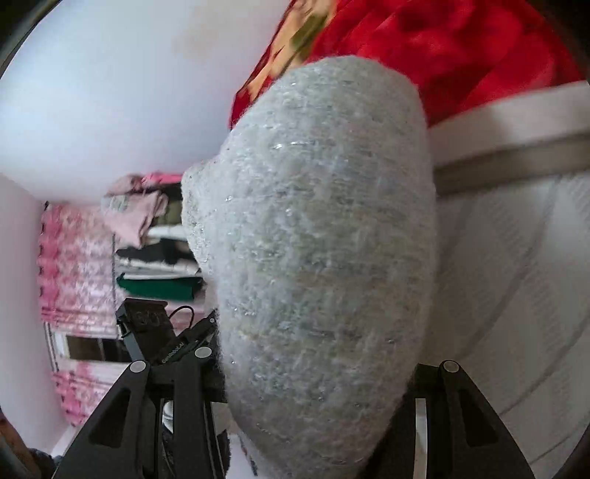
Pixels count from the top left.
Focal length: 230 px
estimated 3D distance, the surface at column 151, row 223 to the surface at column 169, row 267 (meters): 0.3
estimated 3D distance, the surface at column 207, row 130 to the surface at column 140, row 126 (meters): 0.4
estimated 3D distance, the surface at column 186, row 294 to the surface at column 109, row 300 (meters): 0.8
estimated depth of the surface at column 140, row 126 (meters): 0.8
